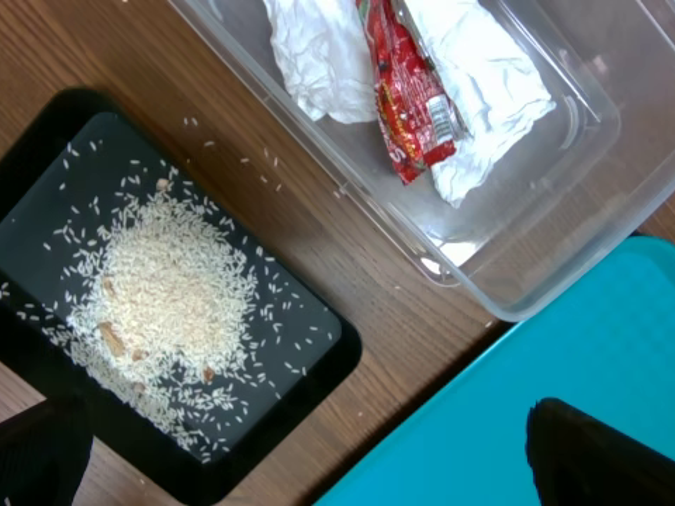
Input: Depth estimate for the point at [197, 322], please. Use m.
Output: 0.346 m.
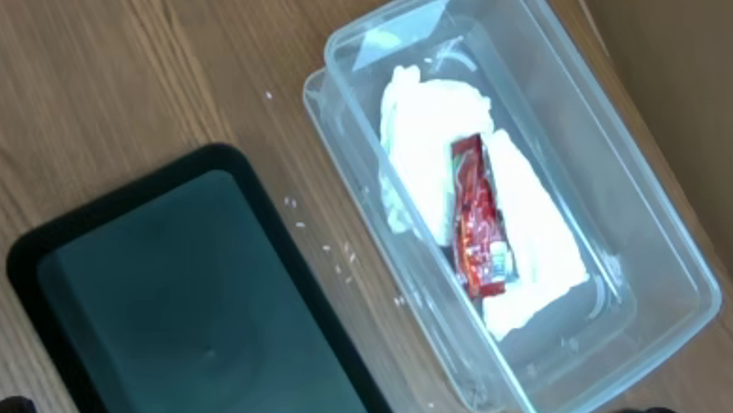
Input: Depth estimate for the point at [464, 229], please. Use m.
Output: 0.502 m.
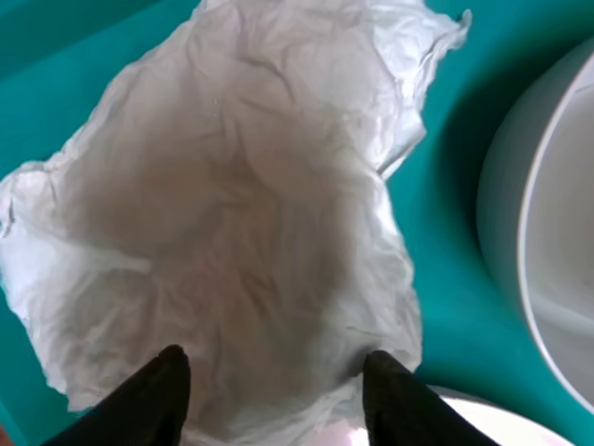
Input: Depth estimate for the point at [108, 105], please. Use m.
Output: 0.117 m.
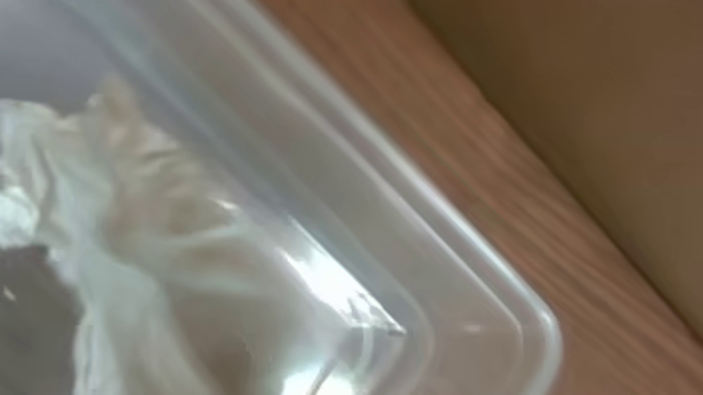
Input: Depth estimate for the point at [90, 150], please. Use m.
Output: 0.280 m.
